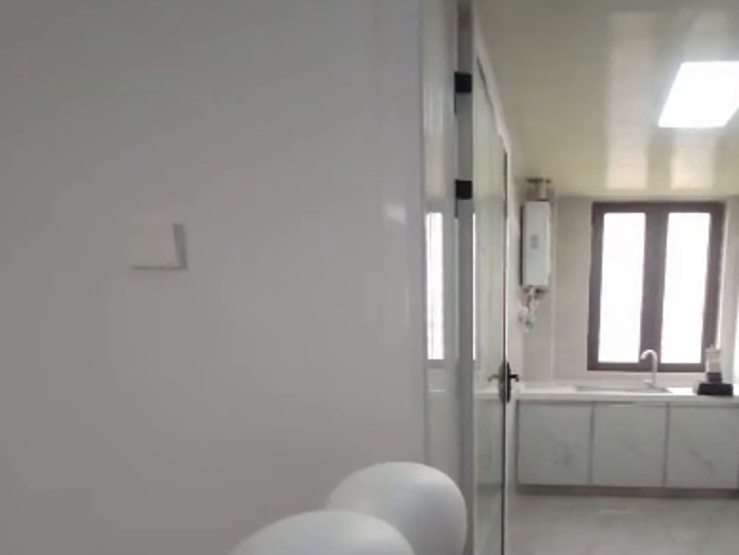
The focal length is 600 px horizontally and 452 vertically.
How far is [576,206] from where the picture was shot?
394.3 centimetres

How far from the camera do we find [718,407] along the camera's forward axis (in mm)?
3253

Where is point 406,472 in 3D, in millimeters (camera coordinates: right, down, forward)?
(34, 284, 646)

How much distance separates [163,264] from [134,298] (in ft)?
0.293

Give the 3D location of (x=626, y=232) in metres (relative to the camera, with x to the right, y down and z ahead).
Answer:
(1.733, -0.450, 4.011)

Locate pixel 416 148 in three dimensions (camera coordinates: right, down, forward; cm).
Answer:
(7.9, -23.6, 95.7)

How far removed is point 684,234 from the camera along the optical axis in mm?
3903

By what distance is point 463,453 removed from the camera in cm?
119.7

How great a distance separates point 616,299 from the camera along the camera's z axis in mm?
4033

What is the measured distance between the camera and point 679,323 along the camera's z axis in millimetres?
3816

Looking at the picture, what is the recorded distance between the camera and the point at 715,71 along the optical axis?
1.988 m

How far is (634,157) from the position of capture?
3.588m

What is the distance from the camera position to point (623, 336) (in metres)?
4.001
